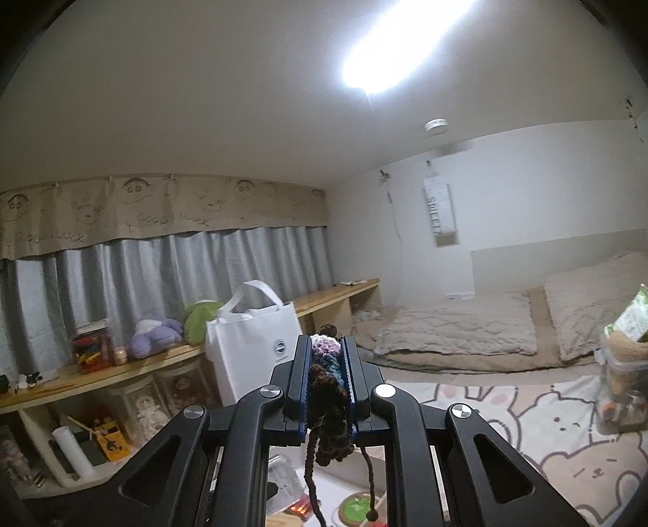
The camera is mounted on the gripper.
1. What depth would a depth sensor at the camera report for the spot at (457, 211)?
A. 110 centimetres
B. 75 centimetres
A. 110 centimetres
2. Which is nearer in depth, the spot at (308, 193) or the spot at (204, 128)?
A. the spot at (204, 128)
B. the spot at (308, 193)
A. the spot at (204, 128)
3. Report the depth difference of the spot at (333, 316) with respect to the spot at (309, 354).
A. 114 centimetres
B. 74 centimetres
A. 114 centimetres
